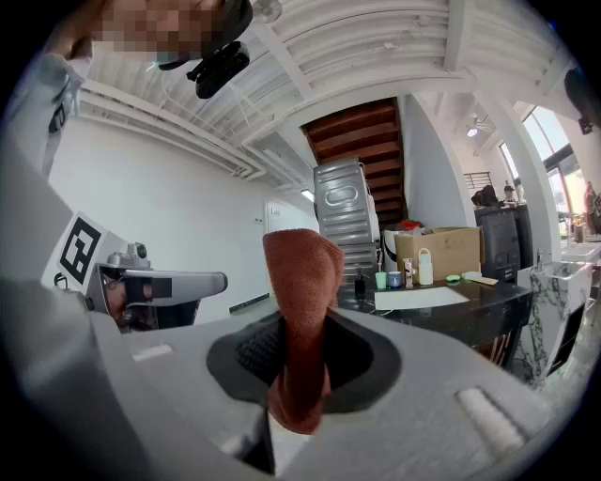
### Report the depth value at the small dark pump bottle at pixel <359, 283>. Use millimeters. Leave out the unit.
851

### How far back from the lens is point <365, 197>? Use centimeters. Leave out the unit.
118

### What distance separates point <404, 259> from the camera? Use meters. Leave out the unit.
0.79

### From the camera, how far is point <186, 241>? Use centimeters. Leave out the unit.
150

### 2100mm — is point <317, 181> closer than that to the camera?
Yes

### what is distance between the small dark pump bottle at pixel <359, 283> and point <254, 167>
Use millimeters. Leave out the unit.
2425

